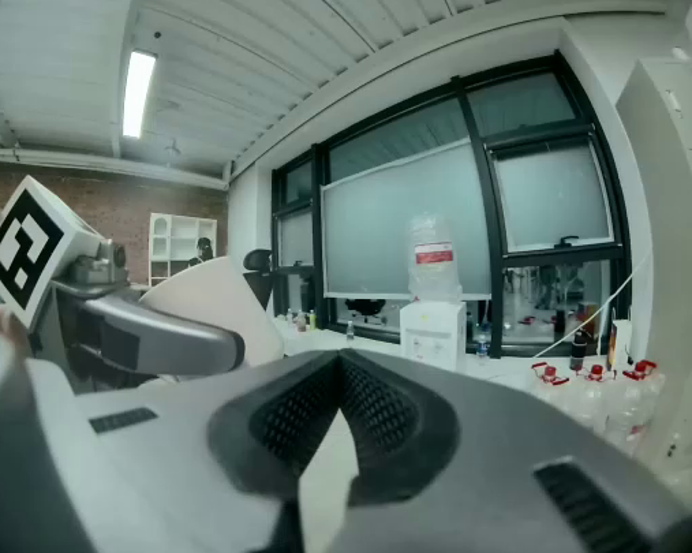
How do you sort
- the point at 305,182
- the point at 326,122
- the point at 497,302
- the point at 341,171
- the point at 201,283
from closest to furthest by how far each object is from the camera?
the point at 201,283 < the point at 497,302 < the point at 326,122 < the point at 341,171 < the point at 305,182

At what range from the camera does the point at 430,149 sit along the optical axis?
4.669 ft

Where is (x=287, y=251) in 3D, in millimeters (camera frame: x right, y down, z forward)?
(-784, -320, 2675)

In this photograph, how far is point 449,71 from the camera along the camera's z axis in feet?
3.472

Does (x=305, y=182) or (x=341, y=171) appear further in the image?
(x=305, y=182)

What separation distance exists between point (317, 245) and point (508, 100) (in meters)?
2.224

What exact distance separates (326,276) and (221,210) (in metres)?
2.383

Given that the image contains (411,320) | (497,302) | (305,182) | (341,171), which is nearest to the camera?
(411,320)

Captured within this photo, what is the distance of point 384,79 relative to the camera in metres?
1.219

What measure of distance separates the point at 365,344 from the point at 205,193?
3376mm

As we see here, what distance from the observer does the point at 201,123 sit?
1.738 meters

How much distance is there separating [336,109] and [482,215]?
1.594 metres

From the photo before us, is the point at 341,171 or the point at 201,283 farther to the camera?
the point at 341,171

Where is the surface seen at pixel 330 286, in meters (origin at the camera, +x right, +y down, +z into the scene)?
(-0.161, 0.105, 2.228)

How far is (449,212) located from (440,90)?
1087mm

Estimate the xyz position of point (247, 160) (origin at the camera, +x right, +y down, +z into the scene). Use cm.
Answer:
(-143.9, -166.7, 252.6)

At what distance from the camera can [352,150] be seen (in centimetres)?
197.9

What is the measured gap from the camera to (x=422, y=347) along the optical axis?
1.039 m

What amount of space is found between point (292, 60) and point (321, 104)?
0.501 m

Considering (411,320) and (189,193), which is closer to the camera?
(411,320)

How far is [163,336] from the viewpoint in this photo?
0.084m

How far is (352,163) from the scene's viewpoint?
2000 mm

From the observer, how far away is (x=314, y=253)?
86.76 inches
